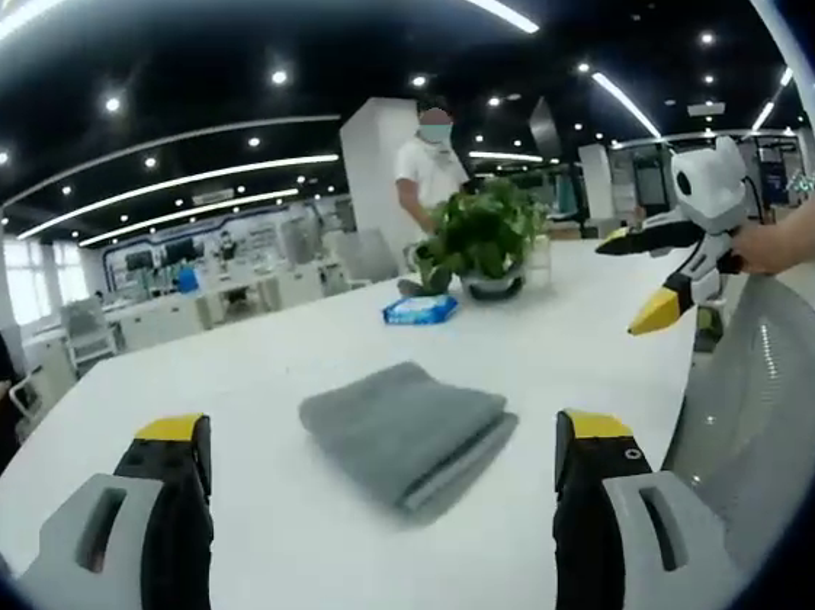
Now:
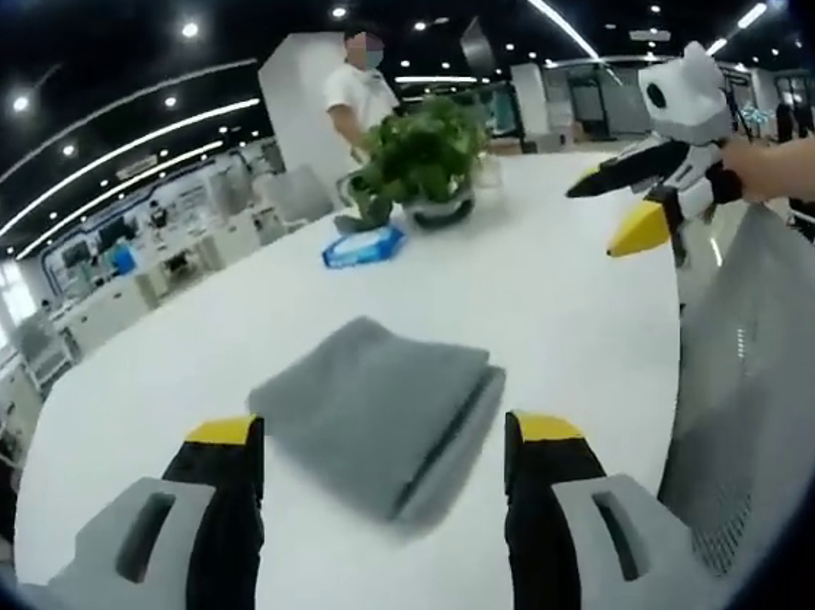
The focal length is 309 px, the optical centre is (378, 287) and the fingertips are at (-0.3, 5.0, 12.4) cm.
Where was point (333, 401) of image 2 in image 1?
[371, 417]
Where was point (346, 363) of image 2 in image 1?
[389, 392]
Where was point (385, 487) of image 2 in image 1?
[399, 480]
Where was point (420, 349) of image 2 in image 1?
[451, 389]
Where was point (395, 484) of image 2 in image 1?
[409, 478]
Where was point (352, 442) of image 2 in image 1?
[380, 446]
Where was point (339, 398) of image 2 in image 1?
[377, 415]
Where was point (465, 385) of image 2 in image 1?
[482, 419]
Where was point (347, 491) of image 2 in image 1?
[367, 481]
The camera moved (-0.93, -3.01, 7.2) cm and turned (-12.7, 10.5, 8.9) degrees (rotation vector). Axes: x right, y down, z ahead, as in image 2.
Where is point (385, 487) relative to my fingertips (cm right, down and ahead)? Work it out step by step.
Same point in image 1: (399, 480)
Lens distortion: noticeable, but triangulation still works here
With the camera's turn undone = (399, 480) rotated by (12.7, -10.5, -8.9) degrees = (365, 394)
Parallax in y = 394 - 487 = -93 px
Pixels from centre = 394 - 287 = 107 px
Depth = (focal length * move down - pixels from centre * move ahead) / parallax = (309 * (-3.01) - 107 * 7.2) / (-93) = (-930.09 - 770.4) / (-93) = -1700.49 / (-93) = 18.3 cm
Right of the camera ≈ 0.5 cm
Down from the camera ≈ 14.0 cm
Offset = (right, down, depth) - fingertips = (0.5, 14.0, 18.3) - (-0.3, 5.0, 12.4) = (0.8, 9.0, 5.9) cm
Between the fingers? no
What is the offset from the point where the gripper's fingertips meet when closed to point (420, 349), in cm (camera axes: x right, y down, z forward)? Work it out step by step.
Same point in image 1: (451, 389)
Lens distortion: too large to triangulate
Estimated depth ≈ 31.1 cm
Right of the camera ≈ 4.3 cm
Down from the camera ≈ 6.4 cm
Offset = (right, down, depth) - fingertips = (4.3, 6.4, 31.1) - (-0.3, 5.0, 12.4) = (4.6, 1.4, 18.7) cm
Between the fingers? no
